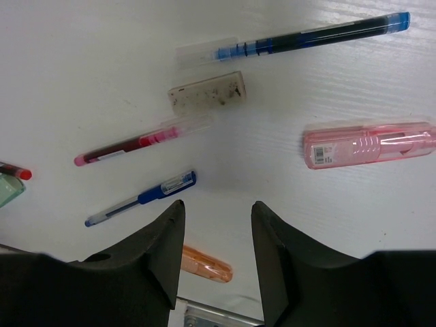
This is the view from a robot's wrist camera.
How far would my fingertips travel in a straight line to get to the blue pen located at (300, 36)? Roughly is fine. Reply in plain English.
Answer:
About 11 centimeters straight-line.
